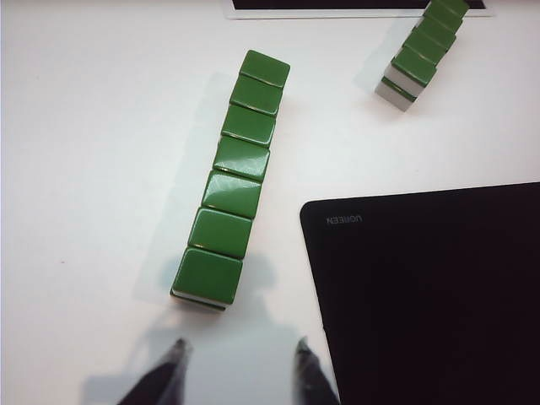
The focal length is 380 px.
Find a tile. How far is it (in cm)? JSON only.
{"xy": [220, 232], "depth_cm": 28.8}
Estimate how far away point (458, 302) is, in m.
0.355
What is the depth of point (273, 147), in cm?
38.3
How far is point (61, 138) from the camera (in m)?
0.337
